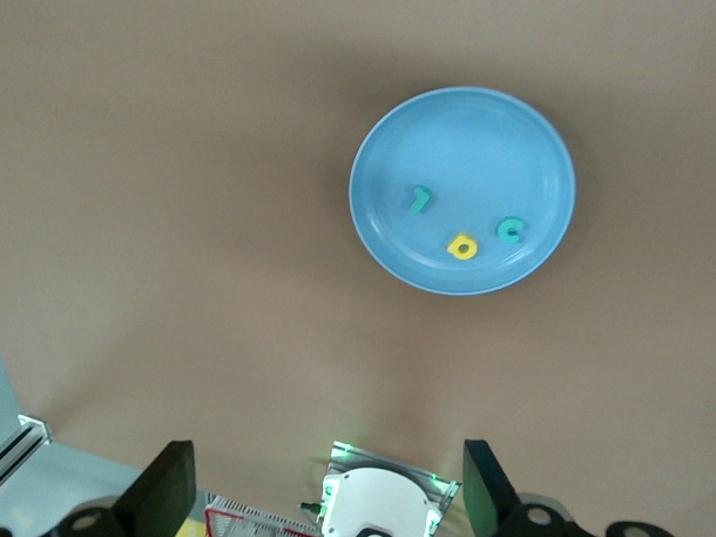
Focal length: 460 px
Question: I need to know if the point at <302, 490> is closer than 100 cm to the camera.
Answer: yes

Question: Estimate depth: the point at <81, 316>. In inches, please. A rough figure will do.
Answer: The camera is 26 in from the point at <81, 316>.

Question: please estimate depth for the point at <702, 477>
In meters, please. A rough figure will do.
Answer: 0.55 m from the camera.

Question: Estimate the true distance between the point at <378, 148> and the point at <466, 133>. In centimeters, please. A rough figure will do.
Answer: 8 cm or so.

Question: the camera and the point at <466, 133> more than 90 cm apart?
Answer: no

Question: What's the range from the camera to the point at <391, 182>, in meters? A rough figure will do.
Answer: Close to 0.43 m.

